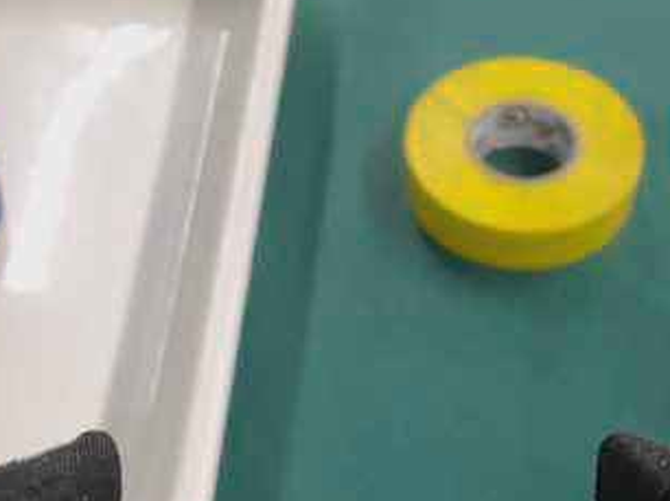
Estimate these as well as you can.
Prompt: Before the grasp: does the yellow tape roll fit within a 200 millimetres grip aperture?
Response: Yes.

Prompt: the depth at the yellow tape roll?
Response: The camera depth at the yellow tape roll is 454 millimetres.

